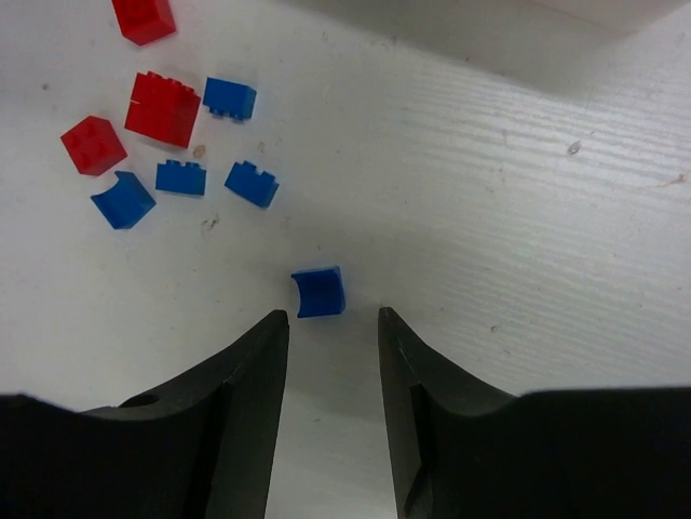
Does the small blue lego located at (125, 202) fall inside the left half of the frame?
yes
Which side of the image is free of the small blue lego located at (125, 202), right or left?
right
